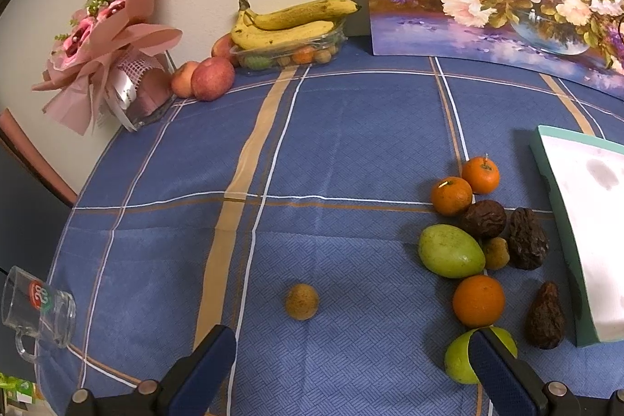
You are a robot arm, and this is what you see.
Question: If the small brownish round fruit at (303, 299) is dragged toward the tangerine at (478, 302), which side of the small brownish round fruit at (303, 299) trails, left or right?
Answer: Left.

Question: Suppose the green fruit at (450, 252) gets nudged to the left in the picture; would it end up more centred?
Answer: Yes.

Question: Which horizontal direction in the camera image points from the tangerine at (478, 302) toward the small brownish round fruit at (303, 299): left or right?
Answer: Left.

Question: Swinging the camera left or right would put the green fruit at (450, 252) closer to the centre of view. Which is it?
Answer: Right.

